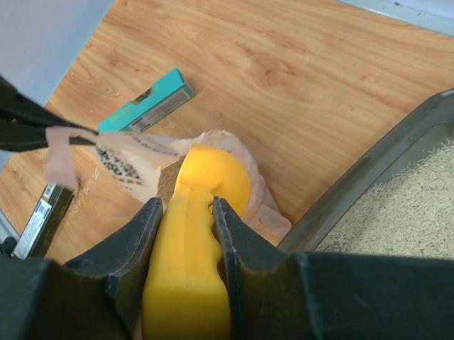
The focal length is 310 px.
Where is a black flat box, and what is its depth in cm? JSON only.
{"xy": [47, 216], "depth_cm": 58.6}
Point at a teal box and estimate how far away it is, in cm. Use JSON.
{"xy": [154, 106], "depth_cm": 53.7}
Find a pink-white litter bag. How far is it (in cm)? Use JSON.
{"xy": [122, 159], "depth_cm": 29.4}
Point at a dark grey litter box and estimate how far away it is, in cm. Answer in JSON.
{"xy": [384, 142], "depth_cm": 35.9}
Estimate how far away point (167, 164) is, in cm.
28.1
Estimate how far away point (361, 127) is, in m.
0.44
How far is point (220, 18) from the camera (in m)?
0.58
